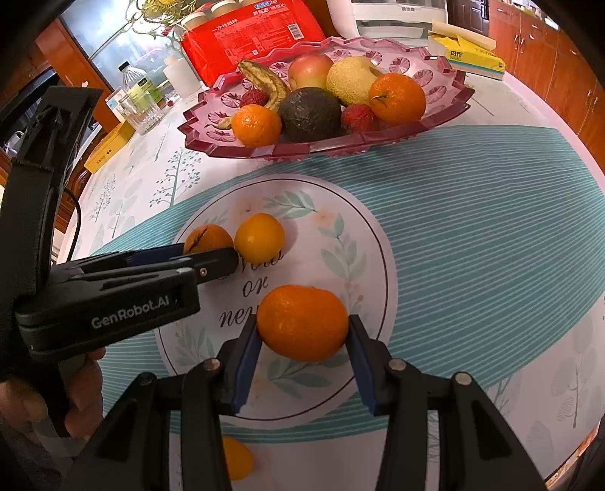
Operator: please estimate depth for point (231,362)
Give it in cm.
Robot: Roughly 8.0 cm
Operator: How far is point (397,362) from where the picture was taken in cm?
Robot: Roughly 7.6 cm
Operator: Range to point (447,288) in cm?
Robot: Roughly 12.8 cm
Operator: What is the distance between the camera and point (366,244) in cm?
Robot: Roughly 15.4 cm
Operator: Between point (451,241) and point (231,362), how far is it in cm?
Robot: Roughly 15.4 cm
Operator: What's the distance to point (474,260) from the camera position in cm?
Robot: Roughly 12.9 cm
